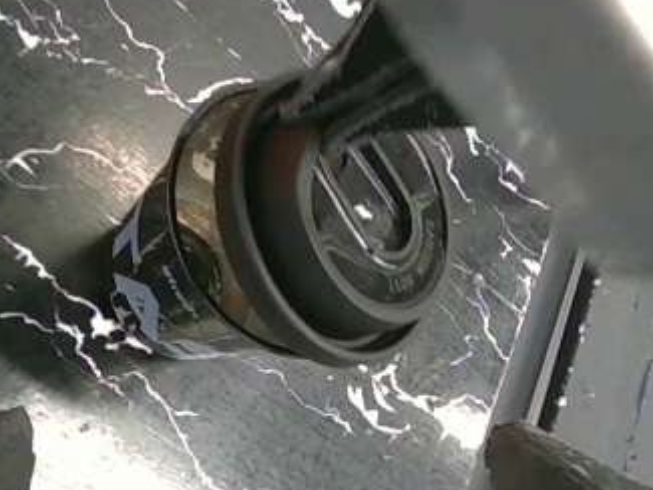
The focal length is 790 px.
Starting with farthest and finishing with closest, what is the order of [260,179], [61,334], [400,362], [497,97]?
[400,362] → [61,334] → [260,179] → [497,97]

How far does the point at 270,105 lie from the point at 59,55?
0.14 meters

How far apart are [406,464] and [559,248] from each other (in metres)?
0.18

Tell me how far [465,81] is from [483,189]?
38.7cm

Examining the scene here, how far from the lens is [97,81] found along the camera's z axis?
324 mm

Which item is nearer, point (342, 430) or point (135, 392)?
point (135, 392)

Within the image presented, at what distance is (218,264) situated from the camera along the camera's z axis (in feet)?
0.70

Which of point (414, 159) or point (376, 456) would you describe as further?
point (376, 456)

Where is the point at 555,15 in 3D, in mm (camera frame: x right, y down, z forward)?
(15, -15, 55)

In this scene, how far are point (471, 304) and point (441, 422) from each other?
0.07 m

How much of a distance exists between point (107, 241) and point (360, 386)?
13.4cm

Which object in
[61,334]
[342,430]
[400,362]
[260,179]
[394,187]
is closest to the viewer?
[260,179]

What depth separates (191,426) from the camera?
0.31m

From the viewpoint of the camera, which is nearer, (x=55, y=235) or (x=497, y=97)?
(x=497, y=97)

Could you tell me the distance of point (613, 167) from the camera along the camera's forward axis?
0.06m

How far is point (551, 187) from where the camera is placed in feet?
0.23

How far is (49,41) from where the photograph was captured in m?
0.32

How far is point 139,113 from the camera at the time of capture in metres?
0.33

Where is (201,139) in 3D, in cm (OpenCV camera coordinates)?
(-3.6, -3.0, 22.6)

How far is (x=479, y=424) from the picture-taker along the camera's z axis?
0.40 metres

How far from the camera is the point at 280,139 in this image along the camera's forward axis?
0.682ft

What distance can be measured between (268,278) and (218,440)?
0.436 ft

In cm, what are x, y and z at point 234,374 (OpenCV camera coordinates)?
(-3.9, 5.5, 32.4)
